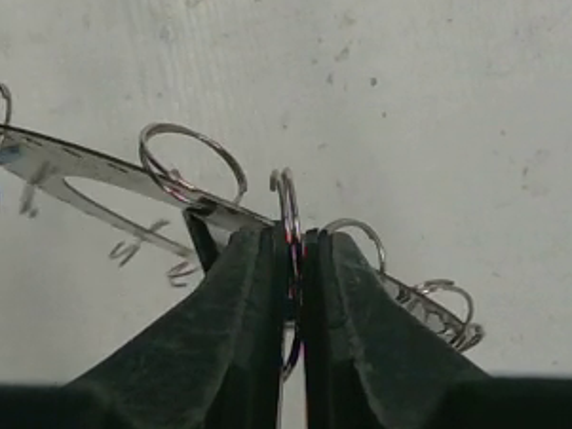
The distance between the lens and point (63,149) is 36.3 centimetres.
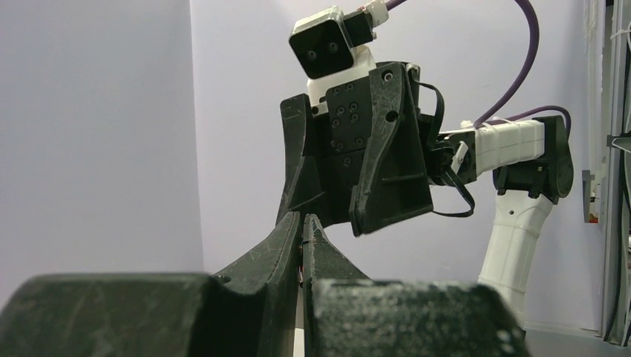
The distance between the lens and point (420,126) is 32.1 centimetres.
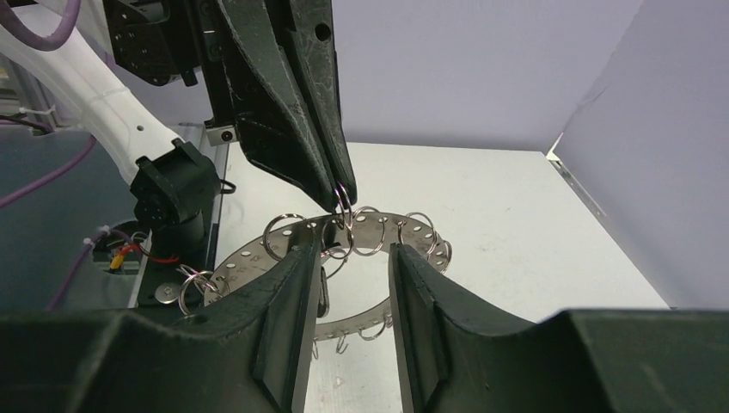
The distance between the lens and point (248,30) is 15.6 centimetres.
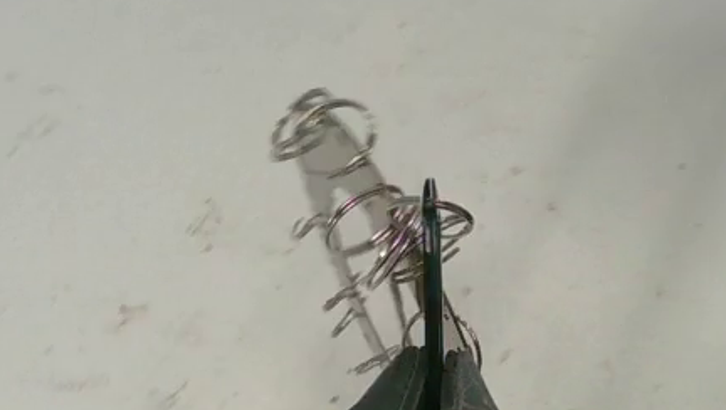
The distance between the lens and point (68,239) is 45.4 centimetres.
